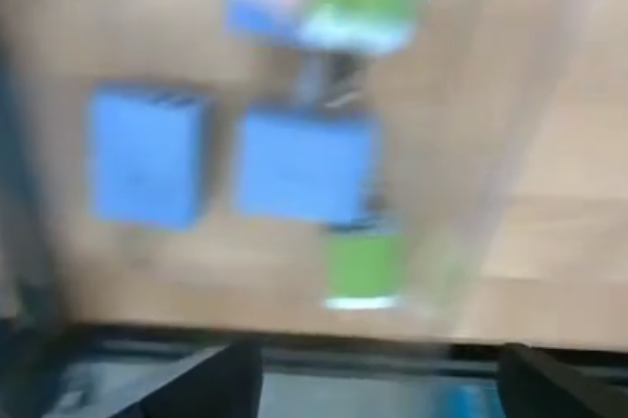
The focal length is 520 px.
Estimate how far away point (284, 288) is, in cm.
28.8
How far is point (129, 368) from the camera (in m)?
0.307
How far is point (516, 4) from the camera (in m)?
0.210
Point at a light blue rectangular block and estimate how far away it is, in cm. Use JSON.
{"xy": [148, 121], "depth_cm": 21.2}
